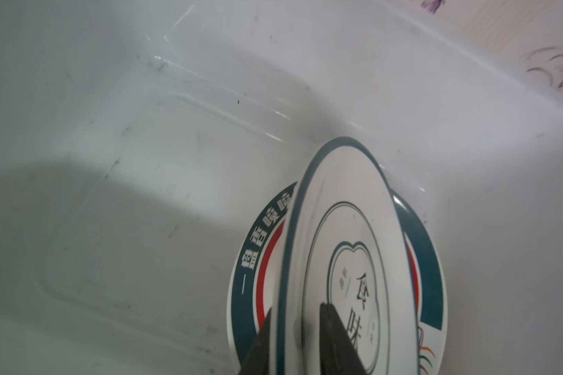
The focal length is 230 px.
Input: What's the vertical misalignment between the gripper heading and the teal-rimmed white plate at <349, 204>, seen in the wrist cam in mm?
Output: Up: 16 mm
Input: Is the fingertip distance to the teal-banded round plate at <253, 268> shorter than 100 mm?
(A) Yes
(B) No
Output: (A) Yes
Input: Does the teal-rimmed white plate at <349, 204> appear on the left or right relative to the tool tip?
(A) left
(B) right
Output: (B) right
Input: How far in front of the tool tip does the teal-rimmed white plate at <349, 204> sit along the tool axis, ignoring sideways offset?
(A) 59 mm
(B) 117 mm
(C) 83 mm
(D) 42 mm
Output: (A) 59 mm
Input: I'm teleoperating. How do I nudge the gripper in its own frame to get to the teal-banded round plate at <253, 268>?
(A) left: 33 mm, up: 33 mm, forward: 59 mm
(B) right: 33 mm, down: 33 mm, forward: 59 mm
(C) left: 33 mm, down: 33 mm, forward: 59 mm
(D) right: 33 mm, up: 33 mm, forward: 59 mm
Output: (C) left: 33 mm, down: 33 mm, forward: 59 mm
